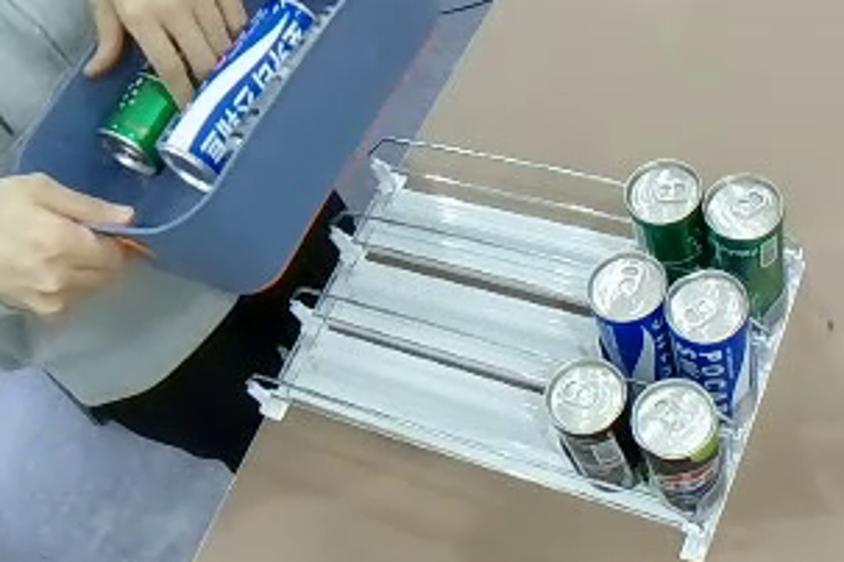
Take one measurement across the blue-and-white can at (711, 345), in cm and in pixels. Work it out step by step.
Physical span ≈ 4.7 cm
Opposite edges: (675, 348), (750, 342)
Span in pixels = √((750 − 675)² + (348 − 342)²) = 75 px
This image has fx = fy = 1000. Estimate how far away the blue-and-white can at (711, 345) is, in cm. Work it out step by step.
Depth = focal length × physical span ÷ span in pixels = 1000 × 4.7 ÷ 75 = 62.7 cm
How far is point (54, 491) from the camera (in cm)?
189.3
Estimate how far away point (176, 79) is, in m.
0.619
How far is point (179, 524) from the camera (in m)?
1.802
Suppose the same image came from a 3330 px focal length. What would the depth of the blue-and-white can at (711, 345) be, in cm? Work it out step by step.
Depth = focal length × physical span ÷ span in pixels = 3330 × 4.7 ÷ 75 = 208.7 cm
